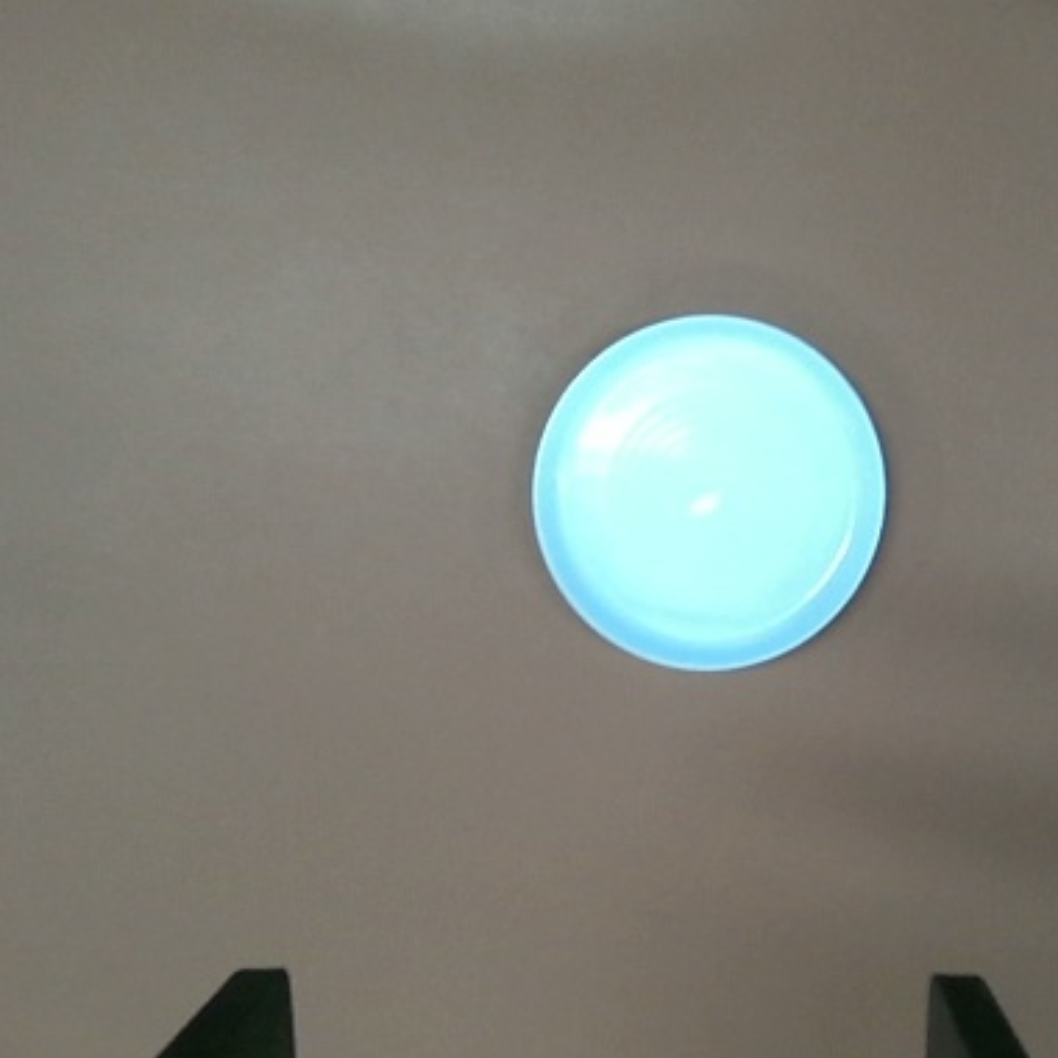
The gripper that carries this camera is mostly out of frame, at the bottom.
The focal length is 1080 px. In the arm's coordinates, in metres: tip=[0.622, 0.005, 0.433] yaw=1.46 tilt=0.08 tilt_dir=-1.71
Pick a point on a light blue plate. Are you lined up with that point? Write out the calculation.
Light blue plate: at (708, 483)
Where the gripper would land: (720, 675)
Gap right in the image ≈ -0.005 m
Gap up in the image ≈ 0.103 m
Image right, in the arm's axes = (cos(yaw), sin(yaw)) = (cos(1.46), sin(1.46)) = (0.111, 0.994)
Image up, in the arm's axes = (-sin(yaw), cos(yaw)) = (-0.994, 0.111)
Move = gap right * image right + gap up * image up = -0.005 * (0.111, 0.994) + 0.103 * (-0.994, 0.111) = (-0.103, 0.006) m
New position = tip + move = (0.622, 0.005) + (-0.103, 0.006) = (0.519, 0.011) m
Length of the move = sqrt((-0.103)^2 + 0.006^2) = 0.103 m
Lined up (within 0.02 m)? 0.103 >= 0.02, so no
